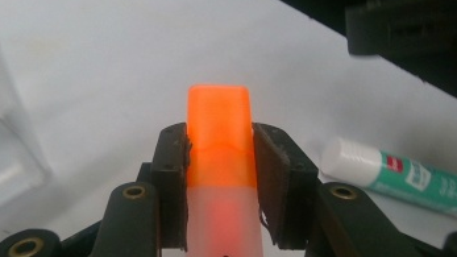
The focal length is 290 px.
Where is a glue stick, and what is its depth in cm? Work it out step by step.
Position in the image: (391, 174)
Edges: (393, 195), (405, 158)
Size in the image = √((405 - 393)² + (195 - 158)²) = 39 px
Physical size ≈ 2.4 cm
Depth = focal length × physical size / size in the image = 290 × 2.4 / 39 = 17.8 cm
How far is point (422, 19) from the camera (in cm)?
11.7
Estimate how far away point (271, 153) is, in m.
0.083
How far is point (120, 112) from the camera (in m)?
0.194
